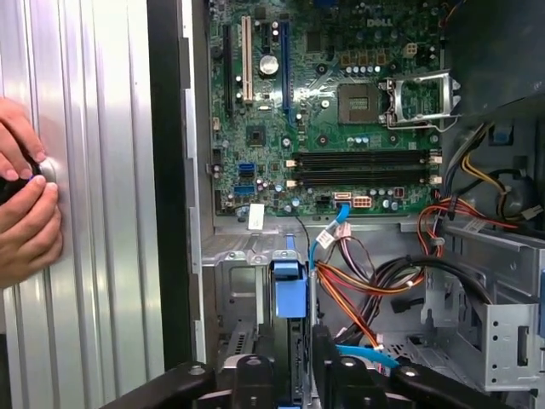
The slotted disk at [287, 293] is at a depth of 23.2 centimeters.
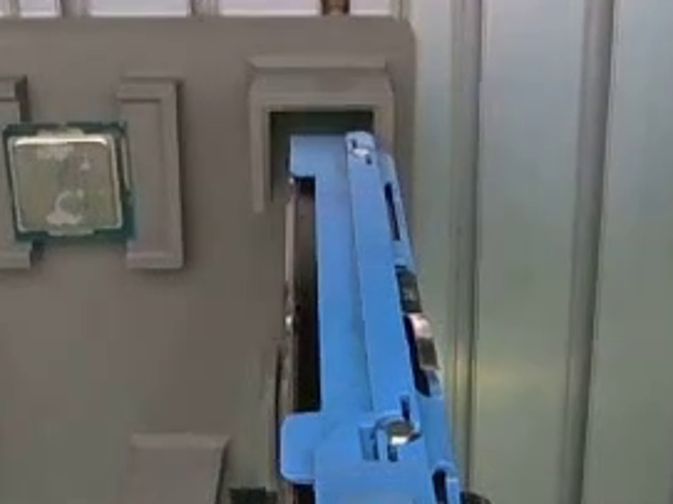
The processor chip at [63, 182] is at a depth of 29.2 centimeters.
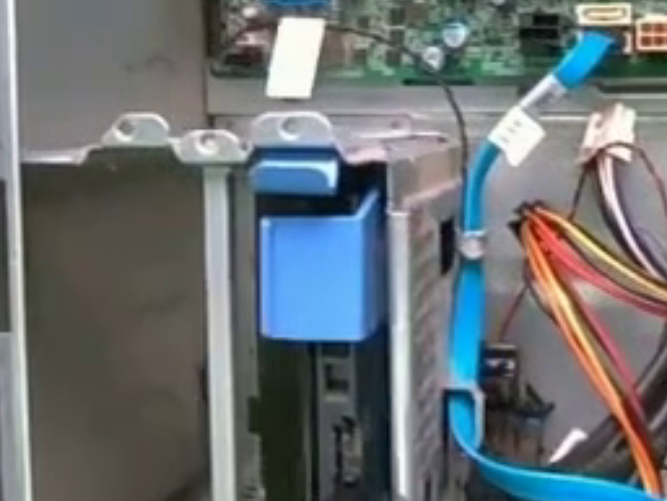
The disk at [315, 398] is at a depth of 23.0 centimeters.
